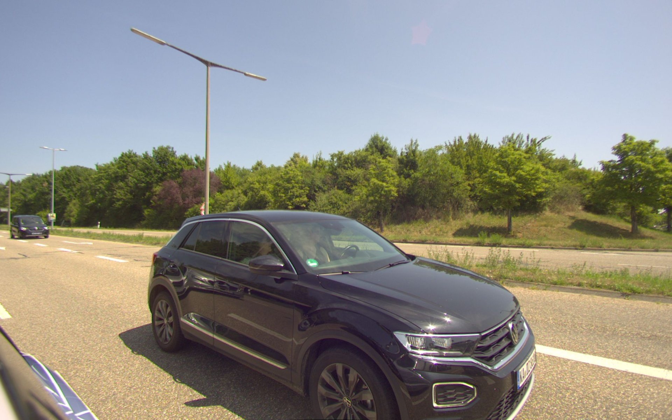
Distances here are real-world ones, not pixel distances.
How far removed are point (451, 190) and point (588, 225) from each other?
10260 millimetres

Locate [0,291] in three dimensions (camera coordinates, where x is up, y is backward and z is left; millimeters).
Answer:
(-1644, -7176, 6793)

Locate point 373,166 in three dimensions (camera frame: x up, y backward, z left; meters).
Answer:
(4.09, -34.30, -4.19)

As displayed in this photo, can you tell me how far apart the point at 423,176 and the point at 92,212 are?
70.6 m

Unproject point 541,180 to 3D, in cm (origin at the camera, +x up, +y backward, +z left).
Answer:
(185, -2337, -1414)

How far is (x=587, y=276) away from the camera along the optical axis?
282 inches

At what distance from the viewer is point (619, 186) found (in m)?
25.1

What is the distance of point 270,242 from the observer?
338 centimetres

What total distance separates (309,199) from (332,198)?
5.12 metres

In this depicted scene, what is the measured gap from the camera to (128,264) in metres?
11.5

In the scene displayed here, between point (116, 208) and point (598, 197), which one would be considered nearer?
point (598, 197)

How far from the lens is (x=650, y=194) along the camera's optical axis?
24502 millimetres

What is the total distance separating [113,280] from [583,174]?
122ft

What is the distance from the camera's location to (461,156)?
31256mm

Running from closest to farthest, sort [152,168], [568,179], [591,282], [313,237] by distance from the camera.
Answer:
[313,237], [591,282], [568,179], [152,168]

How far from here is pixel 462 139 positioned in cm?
3393

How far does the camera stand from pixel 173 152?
58746mm

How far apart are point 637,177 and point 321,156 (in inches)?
1132

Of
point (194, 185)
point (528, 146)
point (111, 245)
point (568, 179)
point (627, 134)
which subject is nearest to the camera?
point (111, 245)

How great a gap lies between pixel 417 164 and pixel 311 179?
10290 millimetres

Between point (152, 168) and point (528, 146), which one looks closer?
point (528, 146)

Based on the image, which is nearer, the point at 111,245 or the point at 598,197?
the point at 111,245

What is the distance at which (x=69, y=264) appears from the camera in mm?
11567
